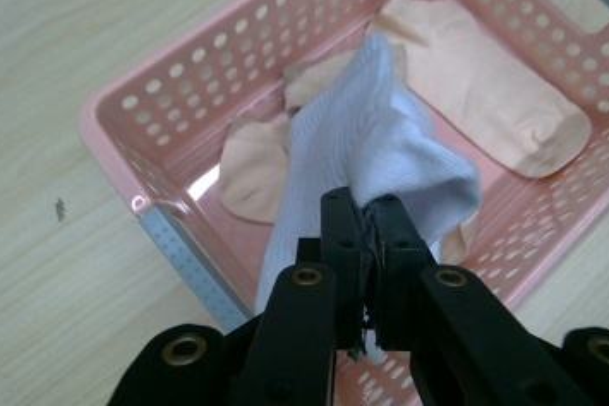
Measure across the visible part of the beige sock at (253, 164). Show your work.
Physical size: about 6.8 cm
Edge pixels: (247, 218), (258, 123)
Size in the image = sqrt((258 - 247)^2 + (218 - 123)^2) = 96 px
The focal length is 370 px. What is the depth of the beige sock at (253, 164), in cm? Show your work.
Distance = focal length * physical size / size in the image = 370 * 6.8 / 96 = 26.2 cm
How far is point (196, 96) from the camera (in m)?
0.236
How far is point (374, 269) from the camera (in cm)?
8.9
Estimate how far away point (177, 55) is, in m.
0.198
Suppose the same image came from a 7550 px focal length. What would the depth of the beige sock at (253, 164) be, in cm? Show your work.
Distance = focal length * physical size / size in the image = 7550 * 6.8 / 96 = 534.8 cm
